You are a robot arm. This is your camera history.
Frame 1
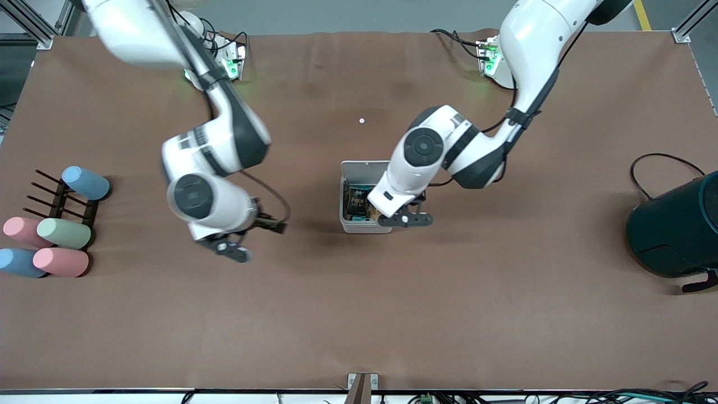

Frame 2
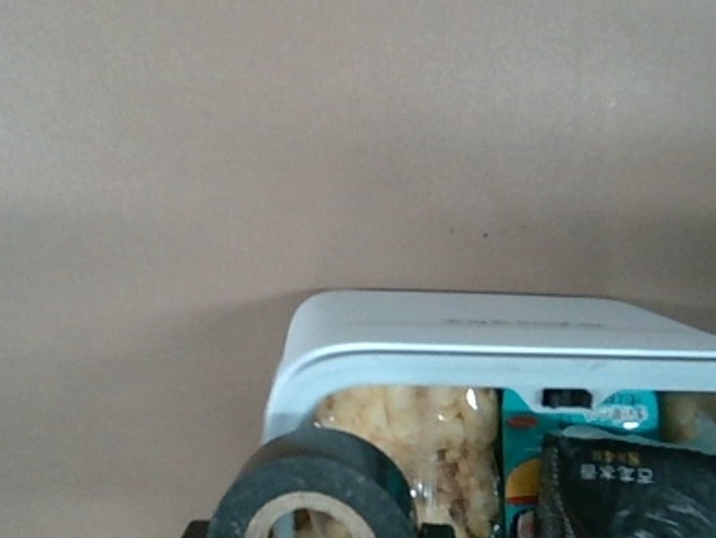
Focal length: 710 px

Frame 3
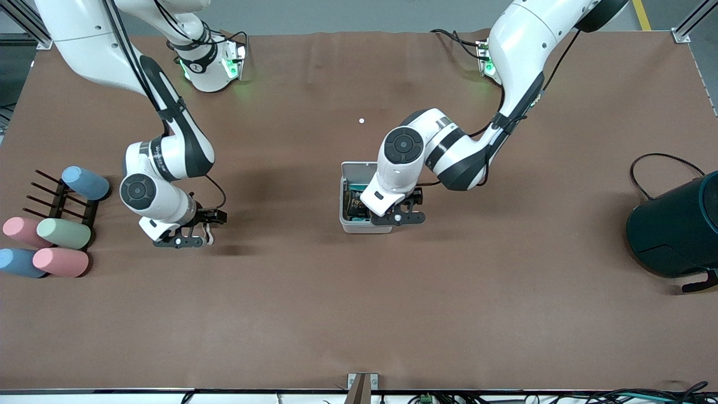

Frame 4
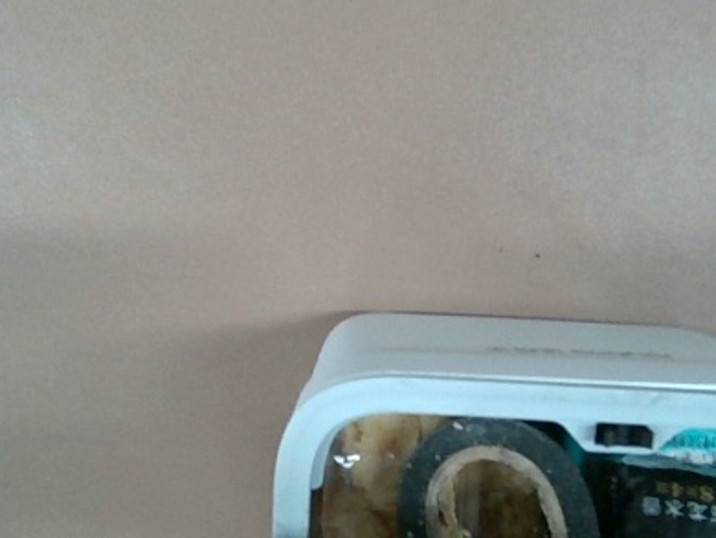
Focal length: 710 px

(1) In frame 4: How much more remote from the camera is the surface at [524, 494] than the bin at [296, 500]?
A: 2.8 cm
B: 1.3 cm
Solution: A
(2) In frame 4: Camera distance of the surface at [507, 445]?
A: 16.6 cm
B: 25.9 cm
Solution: A
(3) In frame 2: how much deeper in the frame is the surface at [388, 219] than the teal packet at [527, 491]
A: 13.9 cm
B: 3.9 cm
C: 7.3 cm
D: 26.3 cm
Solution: C
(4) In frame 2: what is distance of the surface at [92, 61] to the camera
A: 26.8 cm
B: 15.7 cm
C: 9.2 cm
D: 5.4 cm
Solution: A
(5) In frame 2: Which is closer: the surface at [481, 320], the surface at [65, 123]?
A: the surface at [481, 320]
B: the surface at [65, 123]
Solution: A
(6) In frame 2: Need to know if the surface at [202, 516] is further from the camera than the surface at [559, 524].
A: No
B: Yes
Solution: B
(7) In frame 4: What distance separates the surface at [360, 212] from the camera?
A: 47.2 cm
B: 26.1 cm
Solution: B
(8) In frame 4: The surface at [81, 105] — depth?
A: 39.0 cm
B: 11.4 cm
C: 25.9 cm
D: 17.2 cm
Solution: C
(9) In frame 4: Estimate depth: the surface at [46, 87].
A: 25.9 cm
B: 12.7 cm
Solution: A
